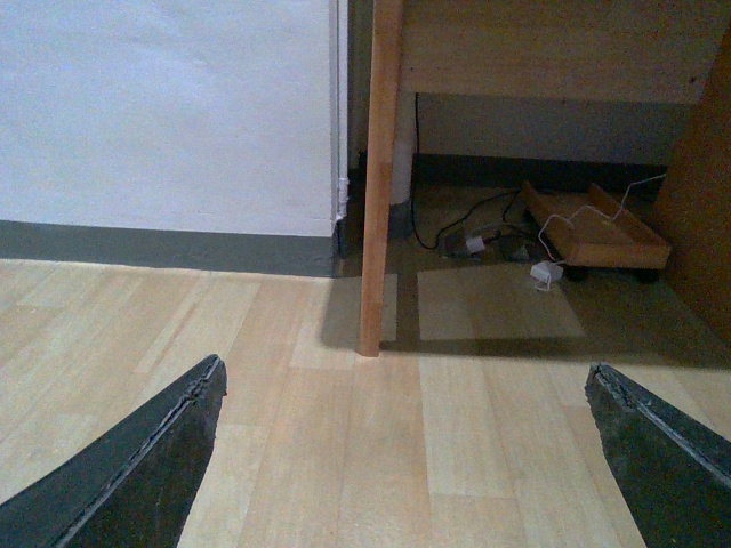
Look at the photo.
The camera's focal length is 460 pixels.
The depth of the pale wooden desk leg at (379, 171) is 73 cm.
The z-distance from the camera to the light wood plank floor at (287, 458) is 70 cm.
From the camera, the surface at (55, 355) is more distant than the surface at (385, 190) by 14 cm.
